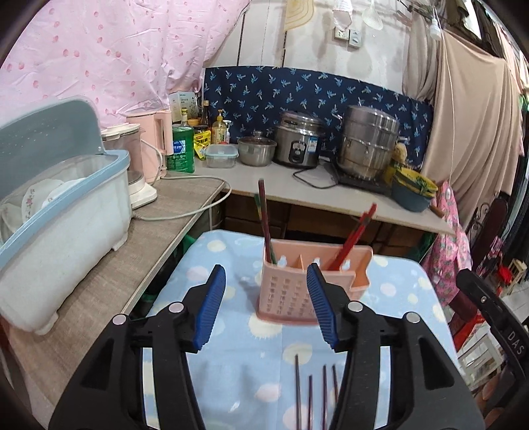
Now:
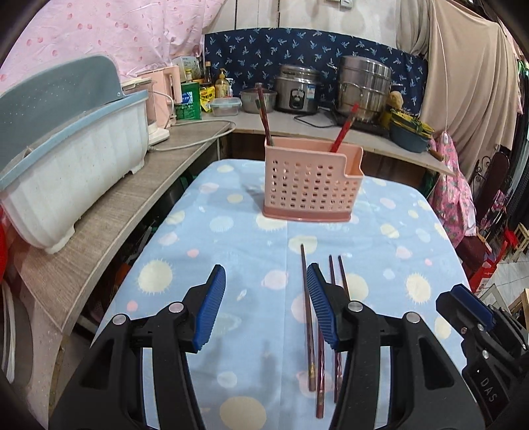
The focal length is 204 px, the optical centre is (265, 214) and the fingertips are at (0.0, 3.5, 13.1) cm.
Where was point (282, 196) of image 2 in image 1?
[279, 306]
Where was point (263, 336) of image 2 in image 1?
out of view
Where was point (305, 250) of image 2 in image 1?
[299, 361]
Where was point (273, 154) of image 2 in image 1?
[273, 272]
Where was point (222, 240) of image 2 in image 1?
[213, 348]
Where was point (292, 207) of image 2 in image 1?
[288, 314]
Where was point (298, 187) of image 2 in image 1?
[297, 300]
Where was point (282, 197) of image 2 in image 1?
[279, 306]
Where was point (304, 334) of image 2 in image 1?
[294, 427]
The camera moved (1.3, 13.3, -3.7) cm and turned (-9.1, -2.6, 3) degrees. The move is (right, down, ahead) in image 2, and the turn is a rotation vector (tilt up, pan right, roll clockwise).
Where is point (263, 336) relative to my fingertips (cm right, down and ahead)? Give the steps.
Match in image 1: out of view, so can't triangulate
Depth ≈ 22.9 cm
Right of the camera ≈ -0.2 cm
Down from the camera ≈ 15.7 cm
Offset = (right, down, depth) − fingertips = (-0.2, 15.7, 22.9) − (0.0, 3.5, 13.1) = (-0.2, 12.2, 9.8) cm
Would closing now pinch that exact spot? no
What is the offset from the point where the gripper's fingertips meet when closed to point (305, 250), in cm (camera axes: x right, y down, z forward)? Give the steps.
Match in image 1: (299, 361)
Lens distortion: too large to triangulate
Depth ≈ 34.1 cm
Right of the camera ≈ 7.0 cm
Down from the camera ≈ 6.2 cm
Offset = (right, down, depth) − fingertips = (7.0, 6.2, 34.1) − (0.0, 3.5, 13.1) = (7.0, 2.7, 21.0) cm
Would closing now pinch that exact spot? no
